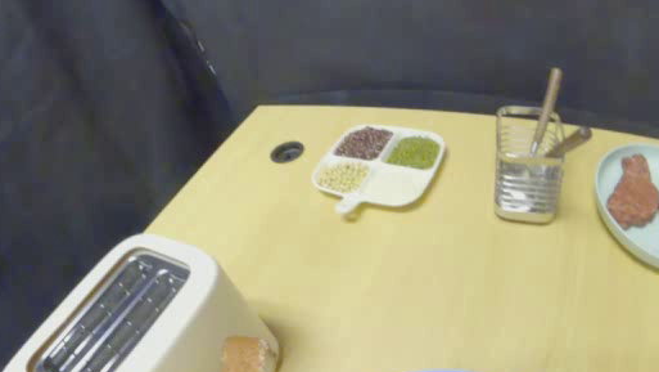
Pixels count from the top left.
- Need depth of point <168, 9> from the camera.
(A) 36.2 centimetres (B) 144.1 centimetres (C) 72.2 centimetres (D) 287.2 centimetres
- (C) 72.2 centimetres
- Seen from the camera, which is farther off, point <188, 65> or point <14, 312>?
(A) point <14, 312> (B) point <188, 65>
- (B) point <188, 65>
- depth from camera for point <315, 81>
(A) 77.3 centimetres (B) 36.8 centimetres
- (A) 77.3 centimetres
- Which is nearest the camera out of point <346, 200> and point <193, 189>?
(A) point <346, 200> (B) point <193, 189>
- (A) point <346, 200>
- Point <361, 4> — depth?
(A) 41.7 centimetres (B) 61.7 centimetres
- (B) 61.7 centimetres
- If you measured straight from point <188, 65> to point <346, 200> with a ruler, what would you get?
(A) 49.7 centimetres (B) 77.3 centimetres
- (A) 49.7 centimetres
